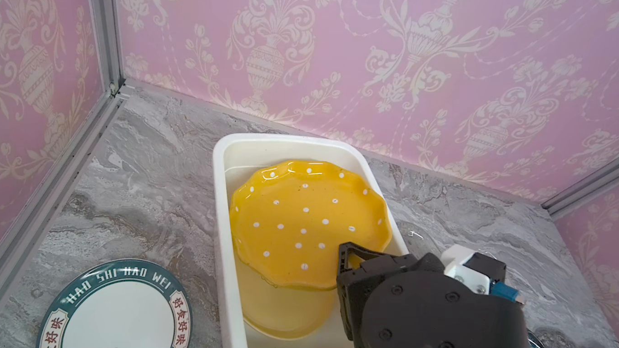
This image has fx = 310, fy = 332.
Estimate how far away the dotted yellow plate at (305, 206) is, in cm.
39.9
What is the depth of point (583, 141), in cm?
71.6
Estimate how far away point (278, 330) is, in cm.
43.7
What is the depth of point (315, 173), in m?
0.431
